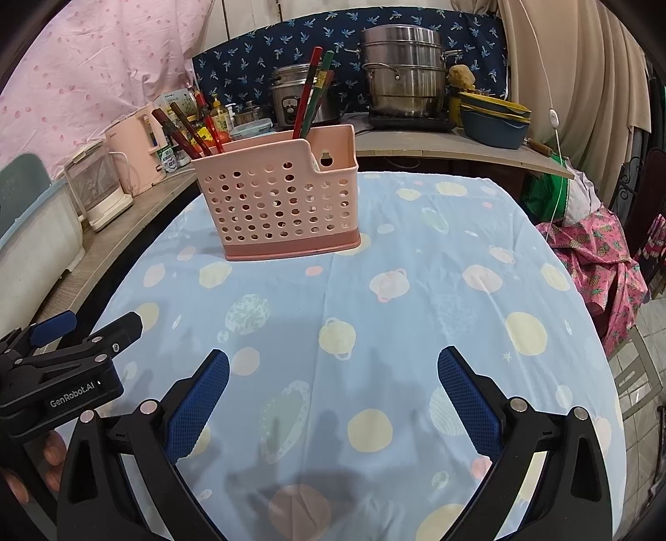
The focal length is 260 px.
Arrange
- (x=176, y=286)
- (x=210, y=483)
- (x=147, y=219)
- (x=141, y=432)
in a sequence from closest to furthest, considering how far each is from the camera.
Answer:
(x=141, y=432), (x=210, y=483), (x=176, y=286), (x=147, y=219)

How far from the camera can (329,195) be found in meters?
0.28

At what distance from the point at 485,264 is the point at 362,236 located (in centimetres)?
16.5

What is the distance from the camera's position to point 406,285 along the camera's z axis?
268mm

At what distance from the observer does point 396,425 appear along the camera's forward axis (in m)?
0.17

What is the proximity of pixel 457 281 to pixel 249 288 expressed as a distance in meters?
0.24

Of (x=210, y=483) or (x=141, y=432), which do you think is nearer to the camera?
(x=141, y=432)

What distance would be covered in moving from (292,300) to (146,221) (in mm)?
400

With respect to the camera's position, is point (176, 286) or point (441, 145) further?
point (441, 145)

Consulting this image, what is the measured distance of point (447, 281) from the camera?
0.27m

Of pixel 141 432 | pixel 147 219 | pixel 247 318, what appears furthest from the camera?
pixel 147 219

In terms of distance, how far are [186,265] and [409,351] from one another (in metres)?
0.32

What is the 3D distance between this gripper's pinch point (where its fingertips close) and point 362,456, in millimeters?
98

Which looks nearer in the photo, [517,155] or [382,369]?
[382,369]

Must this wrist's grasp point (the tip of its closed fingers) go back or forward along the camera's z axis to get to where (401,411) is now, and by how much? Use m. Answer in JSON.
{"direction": "forward", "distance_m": 0.047}

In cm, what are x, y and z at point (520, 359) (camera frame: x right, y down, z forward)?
(17.3, 7.4, 18.6)

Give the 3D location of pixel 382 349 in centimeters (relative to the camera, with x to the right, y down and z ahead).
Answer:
(4.2, 6.1, 21.8)

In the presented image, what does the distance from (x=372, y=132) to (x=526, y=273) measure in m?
0.63

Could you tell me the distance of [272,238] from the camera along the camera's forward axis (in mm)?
311

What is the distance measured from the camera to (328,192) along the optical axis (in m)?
0.28

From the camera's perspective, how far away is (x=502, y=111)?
476mm

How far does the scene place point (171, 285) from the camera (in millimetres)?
307

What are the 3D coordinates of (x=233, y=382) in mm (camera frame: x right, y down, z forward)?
(-91, 93, 208)

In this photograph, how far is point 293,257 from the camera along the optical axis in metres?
0.32

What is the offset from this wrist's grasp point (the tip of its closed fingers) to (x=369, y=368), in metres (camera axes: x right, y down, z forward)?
(0.028, 0.038, 0.078)

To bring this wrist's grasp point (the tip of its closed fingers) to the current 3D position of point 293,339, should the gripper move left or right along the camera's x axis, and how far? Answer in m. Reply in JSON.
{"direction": "left", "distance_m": 0.040}

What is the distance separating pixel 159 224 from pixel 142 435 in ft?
1.88
